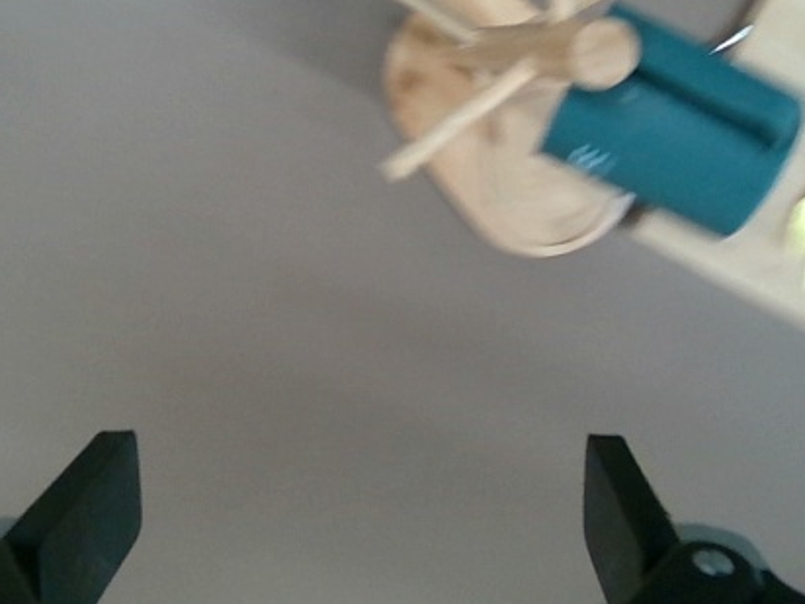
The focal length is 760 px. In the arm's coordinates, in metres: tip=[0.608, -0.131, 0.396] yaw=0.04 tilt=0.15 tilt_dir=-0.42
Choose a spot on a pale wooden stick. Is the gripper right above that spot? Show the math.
Pale wooden stick: at (409, 159)
Spot straight below the gripper: (321, 195)
Gap right in the picture ≈ 0.030 m
Gap up in the picture ≈ 0.054 m
Picture right, in the arm's axes = (cos(yaw), sin(yaw)) = (cos(0.04), sin(0.04)) = (0.999, 0.040)
Picture up, in the arm's axes = (-sin(yaw), cos(yaw)) = (-0.040, 0.999)
Move = gap right × picture right + gap up × picture up = 0.030 × (0.999, 0.040) + 0.054 × (-0.040, 0.999) = (0.028, 0.055) m
New position = tip + move = (0.608, -0.131) + (0.028, 0.055) = (0.636, -0.076) m
Length of the move = √(0.028² + 0.055²) = 0.062 m
Lined up (within 0.02 m)? 0.062 ≥ 0.02, so no
